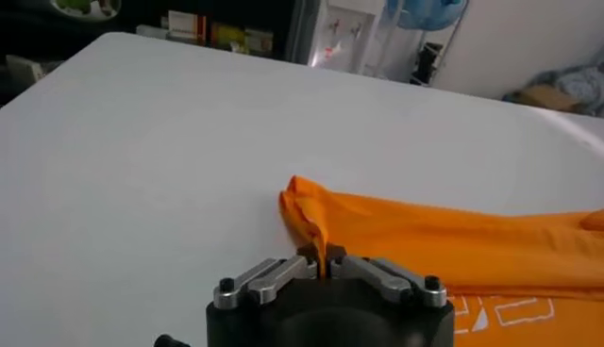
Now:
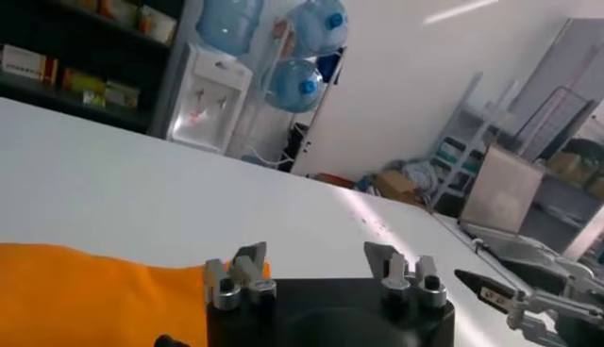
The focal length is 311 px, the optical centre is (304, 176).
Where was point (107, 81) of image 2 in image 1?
[245, 29]
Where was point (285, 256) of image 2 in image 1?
[542, 181]
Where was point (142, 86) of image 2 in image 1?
[274, 28]
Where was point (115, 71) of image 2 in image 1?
[250, 17]
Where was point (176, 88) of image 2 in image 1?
[311, 24]
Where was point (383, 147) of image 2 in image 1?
[531, 58]
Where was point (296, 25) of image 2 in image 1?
out of view
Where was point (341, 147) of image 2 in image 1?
[476, 64]
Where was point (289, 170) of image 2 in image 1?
hidden
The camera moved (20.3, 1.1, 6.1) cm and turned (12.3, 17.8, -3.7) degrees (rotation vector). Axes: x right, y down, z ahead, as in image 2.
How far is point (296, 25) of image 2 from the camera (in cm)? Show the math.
In image 1: out of view, so can't triangulate
Estimated depth ≈ 150.2 cm
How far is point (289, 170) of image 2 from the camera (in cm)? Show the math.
In image 1: hidden, so can't triangulate
Estimated depth ≈ 189.4 cm
